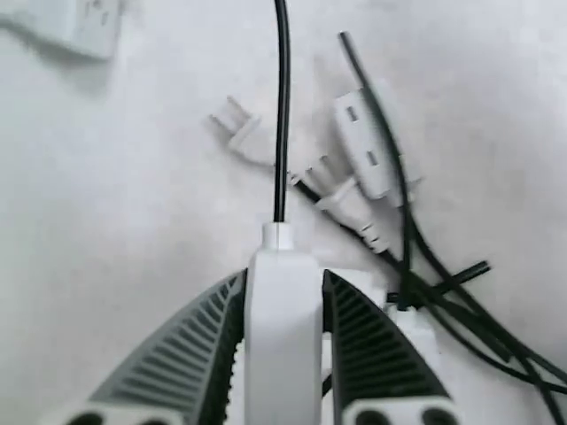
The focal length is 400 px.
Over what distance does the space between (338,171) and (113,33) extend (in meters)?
0.122

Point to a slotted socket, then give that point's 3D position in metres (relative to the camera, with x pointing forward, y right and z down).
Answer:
(363, 150), at (0.173, 0.038, -0.025)

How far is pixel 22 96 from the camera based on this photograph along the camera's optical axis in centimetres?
20.1

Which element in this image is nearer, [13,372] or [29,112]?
[29,112]

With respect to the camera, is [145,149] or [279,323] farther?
[145,149]

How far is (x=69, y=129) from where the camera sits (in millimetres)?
200

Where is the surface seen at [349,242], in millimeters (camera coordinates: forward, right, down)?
(191, 35, 16)

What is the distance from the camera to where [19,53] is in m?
0.198

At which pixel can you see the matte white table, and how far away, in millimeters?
(125, 230), 204 millimeters

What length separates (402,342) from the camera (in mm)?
111

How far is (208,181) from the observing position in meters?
0.193

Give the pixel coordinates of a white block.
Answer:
(282,328)

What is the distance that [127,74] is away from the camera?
0.191 metres

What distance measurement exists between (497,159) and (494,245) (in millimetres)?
39

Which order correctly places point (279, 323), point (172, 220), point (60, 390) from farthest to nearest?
1. point (60, 390)
2. point (172, 220)
3. point (279, 323)

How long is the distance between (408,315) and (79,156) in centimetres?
17.6

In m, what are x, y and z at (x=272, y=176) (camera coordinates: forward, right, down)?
(0.189, -0.001, -0.015)

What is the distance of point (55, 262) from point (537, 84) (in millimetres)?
243

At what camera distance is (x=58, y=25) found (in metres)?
0.178

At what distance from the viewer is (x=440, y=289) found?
187 millimetres
